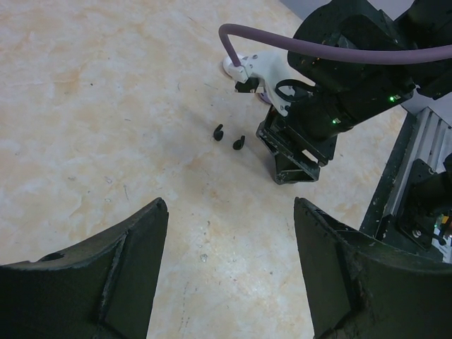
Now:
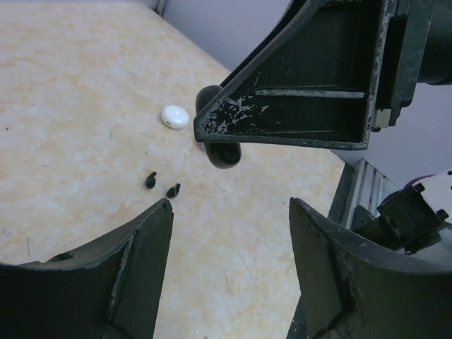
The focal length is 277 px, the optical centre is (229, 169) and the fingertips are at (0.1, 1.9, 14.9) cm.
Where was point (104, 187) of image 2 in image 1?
[178, 139]
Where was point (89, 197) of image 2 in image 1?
[167, 149]
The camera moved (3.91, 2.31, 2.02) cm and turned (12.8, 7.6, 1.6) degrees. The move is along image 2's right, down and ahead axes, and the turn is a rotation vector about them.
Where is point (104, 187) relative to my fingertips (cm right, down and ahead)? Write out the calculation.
Same point in image 1: (178, 139)
Lens distortion: small
With the camera's turn undone = (178, 139) rotated by (-12.8, -7.6, -1.6) degrees = (139, 203)
Parallax in x = 139 − 104 = 35 px
Pixels from centre = 139 − 229 = -90 px
Depth = (focal length × move right − pixels from centre × move ahead) / parallax = (277 × 3.91 − (-90) × 2.02) / 35 = (1083.07 − (-181.8)) / 35 = 1264.87 / 35 = 36.1 cm
Right of the camera = (x − centre x) × depth / focal length = (104 − 229) × 36.1 / 277 = -16.3 cm
Down from the camera = (y − centre y) × depth / focal length = (187 − 169) × 36.1 / 277 = 2.3 cm
Offset = (right, down, depth) − fingertips = (-16.3, 2.3, 36.1) − (0.1, 1.9, 14.9) = (-16.4, 0.4, 21.2) cm
Between the fingers? no
